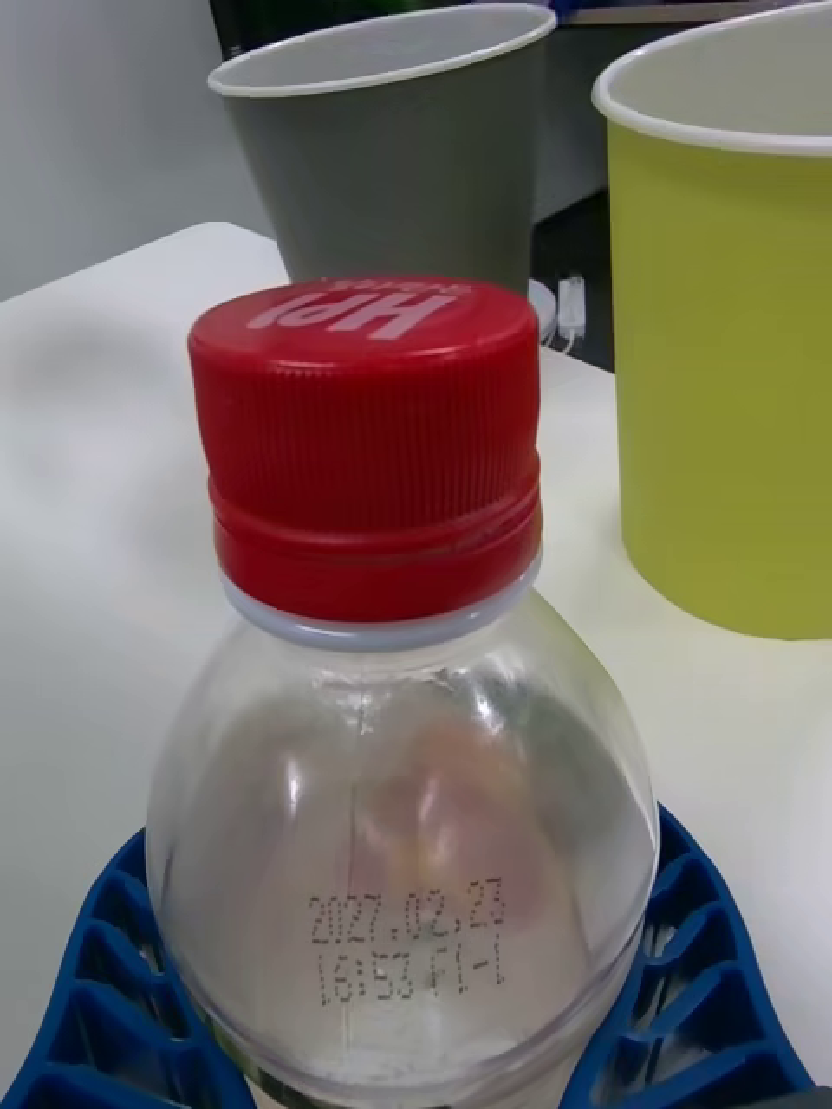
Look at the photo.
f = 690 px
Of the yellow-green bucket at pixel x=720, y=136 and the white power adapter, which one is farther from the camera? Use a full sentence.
Of the white power adapter and the yellow-green bucket at pixel x=720, y=136, the one farther from the camera is the white power adapter.
